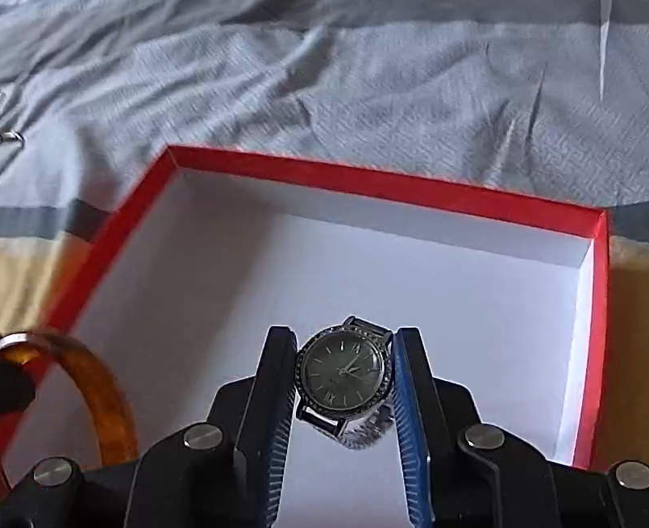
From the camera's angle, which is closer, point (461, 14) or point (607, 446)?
point (607, 446)

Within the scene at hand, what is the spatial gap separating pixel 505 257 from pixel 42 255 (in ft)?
0.804

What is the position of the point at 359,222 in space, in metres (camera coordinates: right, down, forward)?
(0.016, -0.019, 0.227)

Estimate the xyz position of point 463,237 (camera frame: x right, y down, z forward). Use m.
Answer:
(0.060, -0.011, 0.210)

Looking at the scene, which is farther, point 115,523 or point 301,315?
point 301,315

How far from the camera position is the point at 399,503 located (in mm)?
163

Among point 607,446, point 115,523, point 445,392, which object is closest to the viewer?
point 115,523

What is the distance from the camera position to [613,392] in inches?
6.40

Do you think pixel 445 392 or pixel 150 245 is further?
pixel 150 245

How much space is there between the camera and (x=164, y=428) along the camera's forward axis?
0.629 feet

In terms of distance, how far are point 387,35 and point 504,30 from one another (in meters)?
0.086

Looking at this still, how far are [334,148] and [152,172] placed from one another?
0.319 ft

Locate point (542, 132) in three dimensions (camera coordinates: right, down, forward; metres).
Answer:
(0.118, -0.069, 0.243)

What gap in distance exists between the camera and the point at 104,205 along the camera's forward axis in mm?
267

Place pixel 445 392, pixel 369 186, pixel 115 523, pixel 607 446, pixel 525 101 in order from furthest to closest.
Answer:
pixel 525 101
pixel 369 186
pixel 607 446
pixel 445 392
pixel 115 523

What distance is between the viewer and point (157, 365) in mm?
210

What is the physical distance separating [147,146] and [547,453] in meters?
0.276

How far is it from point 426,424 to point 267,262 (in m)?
0.155

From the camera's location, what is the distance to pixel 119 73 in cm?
35.3

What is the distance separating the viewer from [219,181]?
0.787 ft

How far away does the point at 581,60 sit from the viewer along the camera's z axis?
0.279m

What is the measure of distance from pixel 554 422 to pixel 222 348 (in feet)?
0.455

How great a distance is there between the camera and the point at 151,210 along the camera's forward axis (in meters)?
0.233
